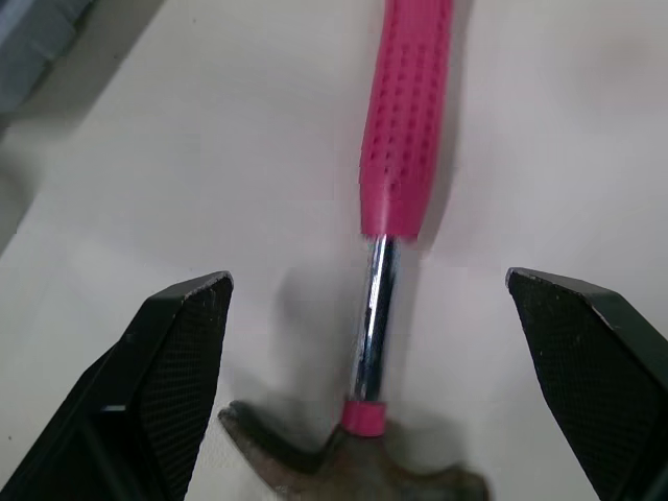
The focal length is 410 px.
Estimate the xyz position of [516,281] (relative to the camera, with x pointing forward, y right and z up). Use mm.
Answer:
(102, 45, -7)

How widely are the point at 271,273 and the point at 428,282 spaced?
1.65 inches

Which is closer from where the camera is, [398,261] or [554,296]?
[554,296]

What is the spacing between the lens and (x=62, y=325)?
0.357 feet

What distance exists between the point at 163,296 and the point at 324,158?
6.0 cm

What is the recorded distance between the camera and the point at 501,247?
11.0cm

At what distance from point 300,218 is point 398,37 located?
0.06 m

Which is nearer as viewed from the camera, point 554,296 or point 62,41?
point 554,296

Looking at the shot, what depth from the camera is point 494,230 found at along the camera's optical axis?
0.11 m

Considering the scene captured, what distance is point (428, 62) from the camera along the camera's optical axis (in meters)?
0.11

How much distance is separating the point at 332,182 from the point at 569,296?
0.212 ft

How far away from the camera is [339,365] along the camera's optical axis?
0.353 feet

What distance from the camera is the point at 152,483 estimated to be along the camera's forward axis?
60 millimetres

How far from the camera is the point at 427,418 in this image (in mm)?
105

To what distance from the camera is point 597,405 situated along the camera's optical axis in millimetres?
68

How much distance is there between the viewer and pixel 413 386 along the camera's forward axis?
0.11 meters

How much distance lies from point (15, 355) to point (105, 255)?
3.5 centimetres

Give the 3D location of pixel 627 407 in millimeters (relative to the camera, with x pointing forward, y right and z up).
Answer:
(61, 44, -23)

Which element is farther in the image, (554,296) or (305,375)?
(305,375)

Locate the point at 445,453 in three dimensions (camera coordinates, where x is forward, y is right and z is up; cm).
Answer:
(10.4, 2.8, -5.1)

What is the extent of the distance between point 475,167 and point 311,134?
0.05 meters
